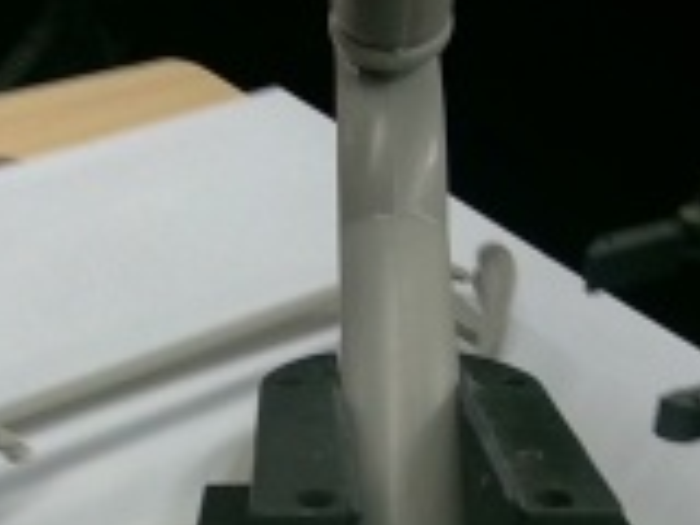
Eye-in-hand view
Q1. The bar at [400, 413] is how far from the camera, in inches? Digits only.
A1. 4

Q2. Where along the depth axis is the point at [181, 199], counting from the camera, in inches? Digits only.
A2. 23

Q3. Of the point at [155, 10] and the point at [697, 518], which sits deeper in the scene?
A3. point at [155, 10]

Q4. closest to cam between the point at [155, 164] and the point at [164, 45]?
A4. point at [155, 164]

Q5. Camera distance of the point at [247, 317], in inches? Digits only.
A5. 20

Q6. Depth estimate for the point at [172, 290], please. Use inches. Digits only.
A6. 20

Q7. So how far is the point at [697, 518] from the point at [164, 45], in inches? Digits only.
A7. 48

